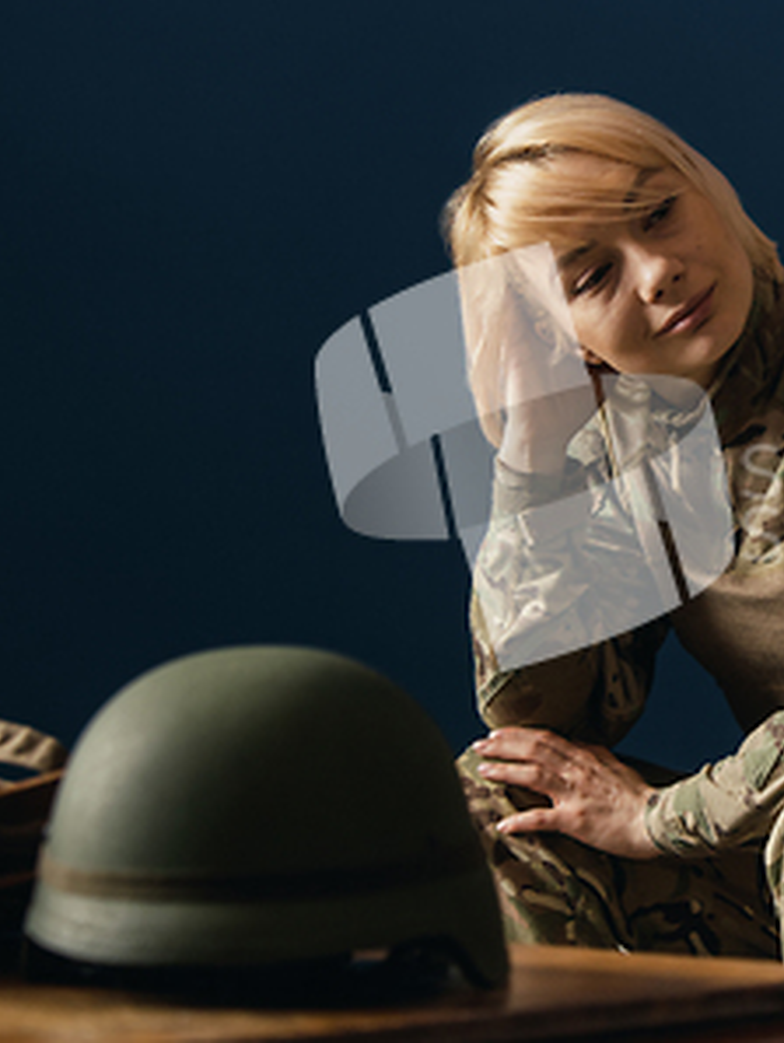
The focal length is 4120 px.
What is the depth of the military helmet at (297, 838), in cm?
198.8
